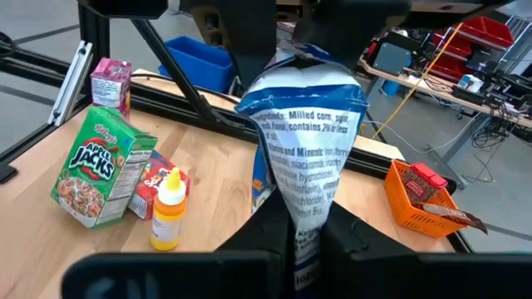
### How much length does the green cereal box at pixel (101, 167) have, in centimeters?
12.5cm

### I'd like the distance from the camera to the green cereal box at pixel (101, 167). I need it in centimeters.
29.5cm

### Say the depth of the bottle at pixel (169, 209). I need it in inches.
11.0in

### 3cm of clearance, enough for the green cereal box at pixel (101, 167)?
No

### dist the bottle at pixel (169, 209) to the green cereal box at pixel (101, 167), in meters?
0.092m

